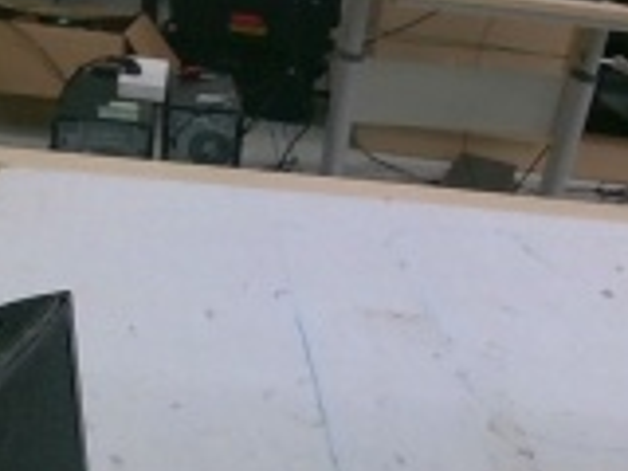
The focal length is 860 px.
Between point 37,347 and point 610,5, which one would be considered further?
point 610,5

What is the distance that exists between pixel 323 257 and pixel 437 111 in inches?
68.57

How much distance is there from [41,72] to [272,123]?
763mm

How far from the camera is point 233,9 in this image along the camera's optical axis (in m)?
2.765

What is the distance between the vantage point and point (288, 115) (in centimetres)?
285.9

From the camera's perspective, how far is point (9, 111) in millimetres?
2565

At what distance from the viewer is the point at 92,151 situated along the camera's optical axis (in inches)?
59.64

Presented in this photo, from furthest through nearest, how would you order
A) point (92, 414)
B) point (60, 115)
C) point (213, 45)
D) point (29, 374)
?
point (213, 45) → point (60, 115) → point (92, 414) → point (29, 374)

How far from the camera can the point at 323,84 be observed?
2.815m

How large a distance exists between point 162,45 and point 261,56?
0.320 m

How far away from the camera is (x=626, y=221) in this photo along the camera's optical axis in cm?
47.5

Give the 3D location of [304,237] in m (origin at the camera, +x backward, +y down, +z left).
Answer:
(-0.389, 0.001, 0.004)

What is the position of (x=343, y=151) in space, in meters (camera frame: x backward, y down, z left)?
(-1.969, -0.189, -0.067)

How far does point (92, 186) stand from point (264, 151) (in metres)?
2.249

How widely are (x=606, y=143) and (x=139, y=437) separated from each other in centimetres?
283.1

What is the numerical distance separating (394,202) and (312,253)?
0.292 feet

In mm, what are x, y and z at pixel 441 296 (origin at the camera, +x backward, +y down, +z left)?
(-352, 26, -53)

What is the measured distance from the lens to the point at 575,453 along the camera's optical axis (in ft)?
0.859

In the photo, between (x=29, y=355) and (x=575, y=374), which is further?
(x=575, y=374)

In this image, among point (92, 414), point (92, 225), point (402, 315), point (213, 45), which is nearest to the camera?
point (92, 414)

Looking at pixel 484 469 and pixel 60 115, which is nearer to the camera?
pixel 484 469

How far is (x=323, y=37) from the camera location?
9.033 feet

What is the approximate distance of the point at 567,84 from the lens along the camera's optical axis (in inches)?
82.19
